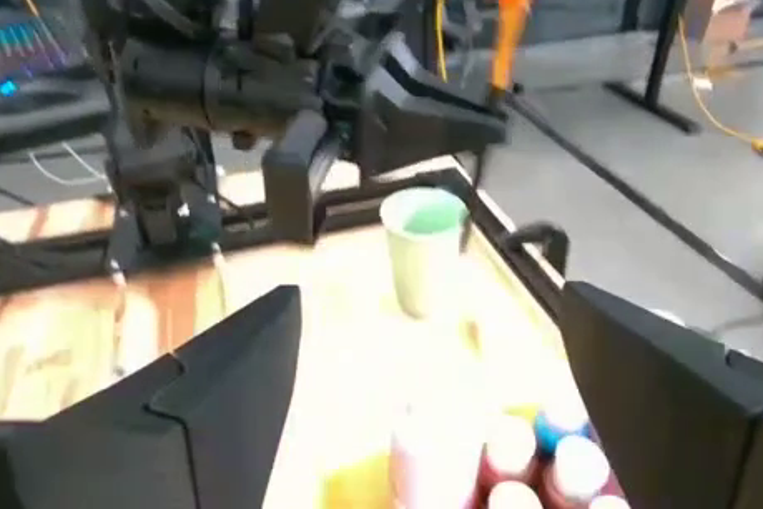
### How far should you strafe to line up with the bottles at x=514, y=468 in inches? Use signs: + is right.
2.4

### What's the approach-axis offset to the bottles at x=514, y=468 from the fingertips in inches?
5.4

### Vertical offset of the bottles at x=514, y=468 w.r.t. gripper axis, gripper frame. (in inches) Positive means down.
7.4

